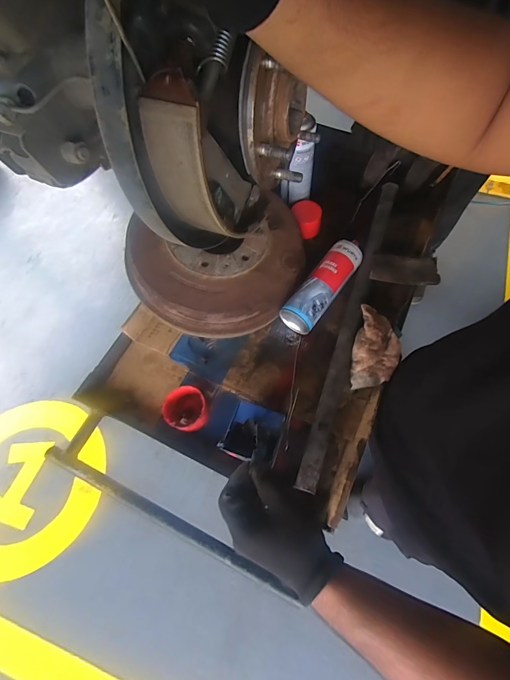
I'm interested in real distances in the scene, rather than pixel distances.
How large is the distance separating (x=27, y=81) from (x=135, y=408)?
0.471m

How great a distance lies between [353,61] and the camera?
7.76 inches

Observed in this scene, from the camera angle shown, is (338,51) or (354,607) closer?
(338,51)

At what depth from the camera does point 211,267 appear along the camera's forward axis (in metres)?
0.601

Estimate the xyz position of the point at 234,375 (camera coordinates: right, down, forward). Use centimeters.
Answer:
(-3.2, 6.0, 63.3)

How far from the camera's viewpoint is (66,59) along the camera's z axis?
40.1cm

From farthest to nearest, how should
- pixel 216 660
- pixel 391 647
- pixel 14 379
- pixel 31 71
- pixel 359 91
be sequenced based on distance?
pixel 14 379 → pixel 216 660 → pixel 31 71 → pixel 391 647 → pixel 359 91

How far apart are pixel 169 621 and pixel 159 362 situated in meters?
1.057

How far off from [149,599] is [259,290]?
1252 millimetres

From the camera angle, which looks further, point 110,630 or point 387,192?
point 110,630

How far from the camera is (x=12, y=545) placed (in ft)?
4.973

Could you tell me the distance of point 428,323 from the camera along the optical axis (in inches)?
55.77

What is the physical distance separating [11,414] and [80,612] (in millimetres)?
863

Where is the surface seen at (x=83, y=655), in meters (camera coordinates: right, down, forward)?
(-0.557, 1.044, 1.301)

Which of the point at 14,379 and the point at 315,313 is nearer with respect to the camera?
the point at 315,313

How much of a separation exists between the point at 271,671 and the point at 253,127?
1.515 metres

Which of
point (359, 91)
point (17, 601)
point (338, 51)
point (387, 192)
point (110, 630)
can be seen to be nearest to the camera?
point (338, 51)

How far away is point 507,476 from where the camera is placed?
8.73 inches

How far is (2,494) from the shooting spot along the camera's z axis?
1.610 metres

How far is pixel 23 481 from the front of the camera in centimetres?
160.7

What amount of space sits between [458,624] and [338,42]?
0.493m

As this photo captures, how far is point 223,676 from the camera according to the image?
114.2 centimetres

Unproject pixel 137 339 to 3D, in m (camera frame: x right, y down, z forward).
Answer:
(-0.218, -0.006, 0.688)
